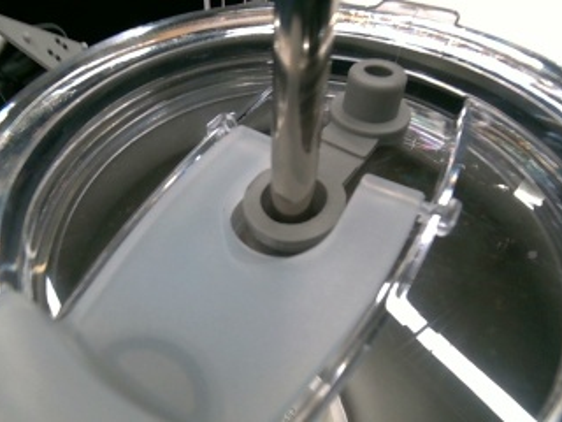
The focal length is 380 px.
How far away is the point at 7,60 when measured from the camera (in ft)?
1.014

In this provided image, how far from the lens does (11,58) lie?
309 millimetres

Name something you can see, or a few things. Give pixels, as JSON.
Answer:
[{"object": "metal straw", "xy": [301, 97]}, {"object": "clear lid", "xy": [229, 264]}]

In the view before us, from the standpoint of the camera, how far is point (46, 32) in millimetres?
319

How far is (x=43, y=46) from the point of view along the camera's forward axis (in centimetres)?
30.9

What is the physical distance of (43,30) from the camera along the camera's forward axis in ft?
1.039
